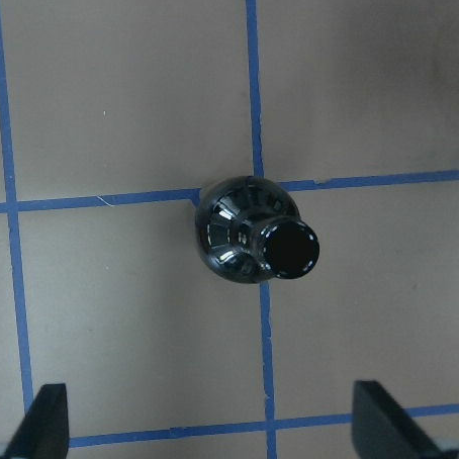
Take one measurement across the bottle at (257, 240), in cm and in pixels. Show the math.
Actual size ≈ 6.8 cm
Edge pixels: (250, 176), (262, 280)
Size in the image = √((262 − 250)² + (280 − 176)²) = 105 px
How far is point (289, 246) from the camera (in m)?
0.21
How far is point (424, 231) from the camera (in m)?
0.47
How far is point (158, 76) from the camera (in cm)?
45.2
